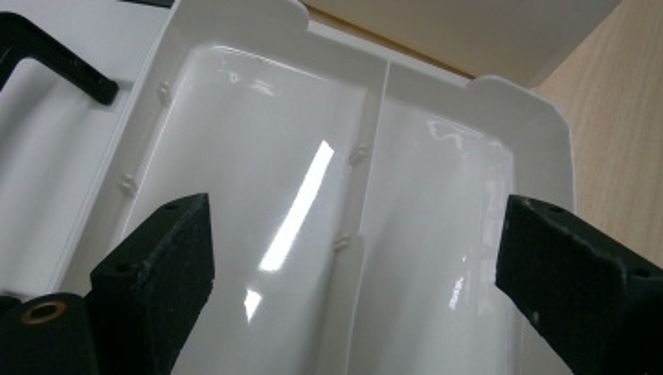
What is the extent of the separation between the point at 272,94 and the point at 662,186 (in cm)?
20.1

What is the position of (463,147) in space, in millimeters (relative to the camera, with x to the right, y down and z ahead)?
(65, -19, 198)

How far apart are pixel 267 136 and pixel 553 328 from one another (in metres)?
0.127

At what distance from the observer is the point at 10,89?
0.170m

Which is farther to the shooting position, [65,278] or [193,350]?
[193,350]

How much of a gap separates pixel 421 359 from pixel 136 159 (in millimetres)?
136

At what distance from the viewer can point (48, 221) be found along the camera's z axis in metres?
0.153

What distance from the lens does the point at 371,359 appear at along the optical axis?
0.518ft

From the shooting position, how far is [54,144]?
0.541 ft

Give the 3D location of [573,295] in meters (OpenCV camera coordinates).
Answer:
(0.047, 0.021, 0.078)

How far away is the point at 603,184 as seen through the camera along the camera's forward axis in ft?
0.669

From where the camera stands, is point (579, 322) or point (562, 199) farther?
point (562, 199)

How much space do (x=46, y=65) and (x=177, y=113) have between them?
0.052 m

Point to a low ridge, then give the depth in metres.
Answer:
(359, 219), 0.161 metres

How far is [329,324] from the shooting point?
0.154 m

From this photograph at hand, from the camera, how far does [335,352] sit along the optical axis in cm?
14.9

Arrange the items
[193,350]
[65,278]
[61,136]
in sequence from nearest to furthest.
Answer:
[65,278], [193,350], [61,136]

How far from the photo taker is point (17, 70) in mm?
173
